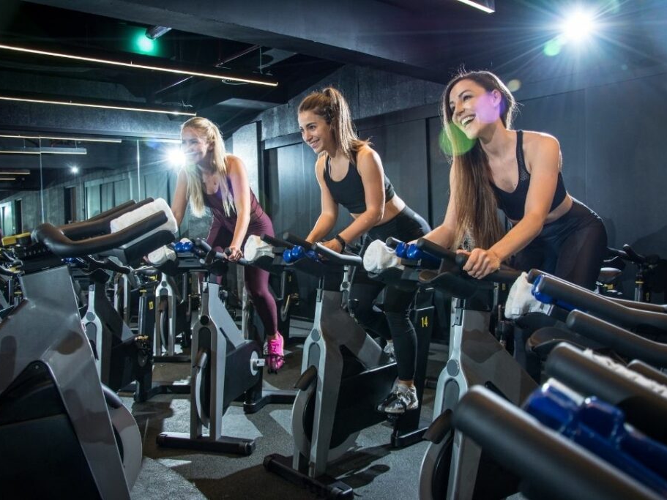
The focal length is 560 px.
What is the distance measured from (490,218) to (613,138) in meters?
3.03

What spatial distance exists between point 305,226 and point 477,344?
6227 millimetres

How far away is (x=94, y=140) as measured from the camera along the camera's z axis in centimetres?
860

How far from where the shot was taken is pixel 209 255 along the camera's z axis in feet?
9.78

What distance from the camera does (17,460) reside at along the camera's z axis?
1.30m

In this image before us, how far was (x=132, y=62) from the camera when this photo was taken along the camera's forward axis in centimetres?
598

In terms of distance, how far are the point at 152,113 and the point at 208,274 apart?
21.1ft

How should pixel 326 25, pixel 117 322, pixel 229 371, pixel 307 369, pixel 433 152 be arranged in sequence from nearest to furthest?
pixel 307 369 → pixel 229 371 → pixel 117 322 → pixel 326 25 → pixel 433 152

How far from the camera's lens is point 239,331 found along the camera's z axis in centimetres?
327

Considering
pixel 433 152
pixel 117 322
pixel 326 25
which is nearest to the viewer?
pixel 117 322

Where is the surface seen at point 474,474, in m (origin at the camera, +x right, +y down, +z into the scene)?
(0.42, 0.66, 1.64)

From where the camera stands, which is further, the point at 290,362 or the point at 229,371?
the point at 290,362

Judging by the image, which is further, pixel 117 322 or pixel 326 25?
pixel 326 25

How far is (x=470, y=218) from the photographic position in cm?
219

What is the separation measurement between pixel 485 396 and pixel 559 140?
5.01 m

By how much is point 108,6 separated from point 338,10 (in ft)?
6.39

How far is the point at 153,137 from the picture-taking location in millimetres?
8757

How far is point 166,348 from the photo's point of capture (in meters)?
5.42

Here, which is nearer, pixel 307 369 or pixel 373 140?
pixel 307 369

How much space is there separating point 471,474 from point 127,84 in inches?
319

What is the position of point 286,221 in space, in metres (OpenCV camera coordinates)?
(-0.69, -0.42, 8.18)

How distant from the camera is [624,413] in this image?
0.41m

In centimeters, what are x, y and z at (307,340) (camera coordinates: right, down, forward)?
(-12, 42, 256)
